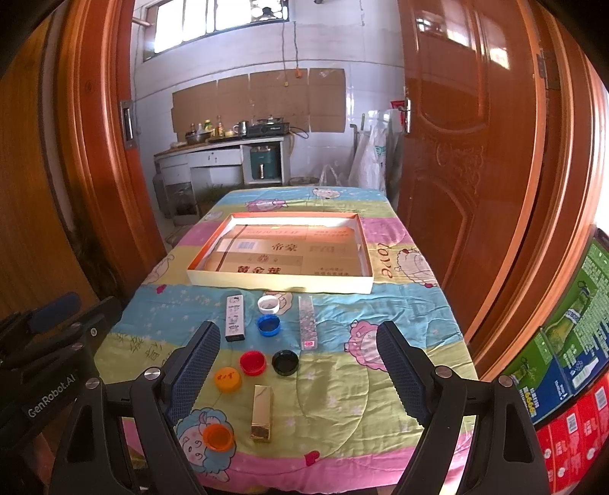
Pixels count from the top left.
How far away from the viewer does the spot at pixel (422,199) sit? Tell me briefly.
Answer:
Around 89.0 cm.
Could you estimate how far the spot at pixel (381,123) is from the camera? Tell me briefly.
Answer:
Maybe 187.1 cm.
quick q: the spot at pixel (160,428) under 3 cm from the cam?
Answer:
No.
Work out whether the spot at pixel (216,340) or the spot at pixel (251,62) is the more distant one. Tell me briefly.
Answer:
Probably the spot at pixel (251,62).
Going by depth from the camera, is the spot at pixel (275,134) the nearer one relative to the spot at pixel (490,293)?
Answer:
No.
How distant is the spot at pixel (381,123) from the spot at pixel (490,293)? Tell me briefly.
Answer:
Roughly 199.1 cm.
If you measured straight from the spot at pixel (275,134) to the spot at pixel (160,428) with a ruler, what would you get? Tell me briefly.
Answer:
Best guess: 184.0 cm.
